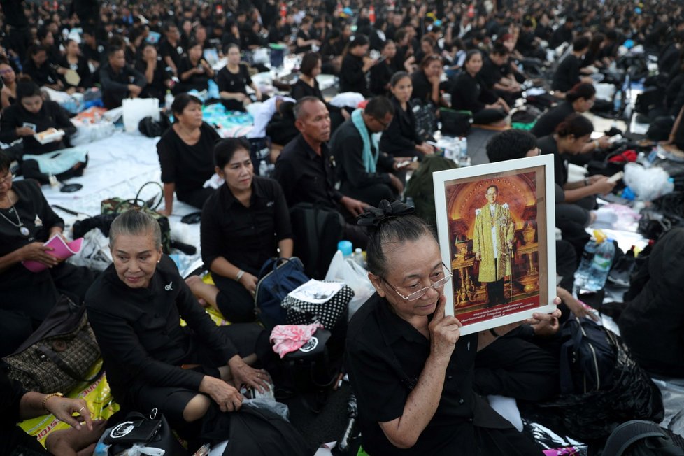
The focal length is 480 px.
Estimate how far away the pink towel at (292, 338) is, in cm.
294.7
